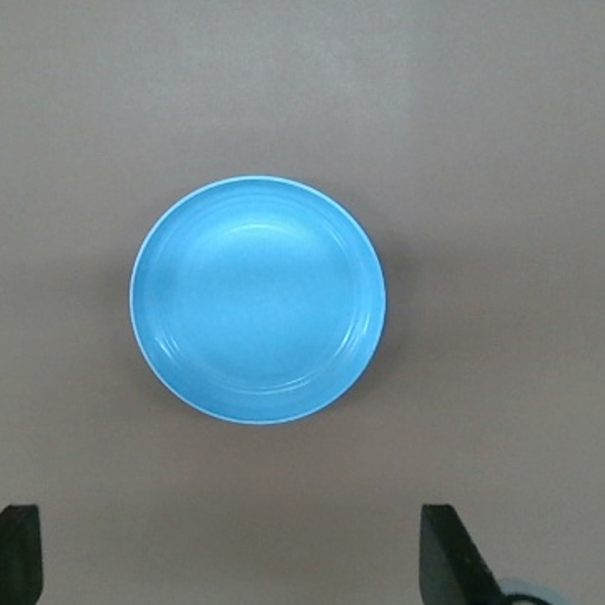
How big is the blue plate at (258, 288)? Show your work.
Real size ≈ 19.8 cm
Edge pixels: (130, 300), (384, 300)
Size in pixels = 384 − 130 = 254 px
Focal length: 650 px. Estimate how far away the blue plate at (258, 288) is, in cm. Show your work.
Distance from the camera = focal length × real size ÷ size in pixels = 650 × 19.8 ÷ 254 = 50.7 cm
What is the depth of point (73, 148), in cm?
50.6
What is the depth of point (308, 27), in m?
0.486
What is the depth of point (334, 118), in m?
0.499
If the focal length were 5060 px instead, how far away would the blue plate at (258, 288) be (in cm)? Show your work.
Distance from the camera = focal length × real size ÷ size in pixels = 5060 × 19.8 ÷ 254 = 394.4 cm
